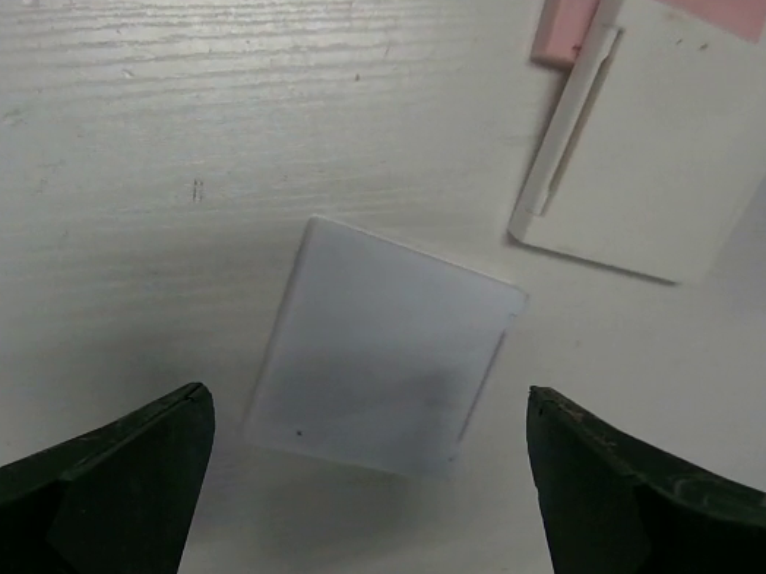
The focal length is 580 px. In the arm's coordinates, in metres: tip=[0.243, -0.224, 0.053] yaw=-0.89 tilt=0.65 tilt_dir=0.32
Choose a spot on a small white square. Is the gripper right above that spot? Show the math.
Small white square: at (388, 336)
Going straight down, the gripper lands at: (337, 347)
Gap right in the picture ≈ 0.018 m
Gap up in the picture ≈ 0.003 m
Picture right, in the arm's axes = (cos(yaw), sin(yaw)) = (cos(-0.89), sin(-0.89)) = (0.629, -0.777)
Picture up, in the arm's axes = (-sin(yaw), cos(yaw)) = (0.777, 0.629)
Move = gap right × picture right + gap up × picture up = 0.018 × (0.629, -0.777) + 0.003 × (0.777, 0.629) = (0.014, -0.012) m
Goal = tip + move = (0.243, -0.224) + (0.014, -0.012) = (0.257, -0.236) m
Length of the move = √(0.014² + (-0.012)²) = 0.018 m
Lined up (within 0.02 m)? 0.018 < 0.02, so yes
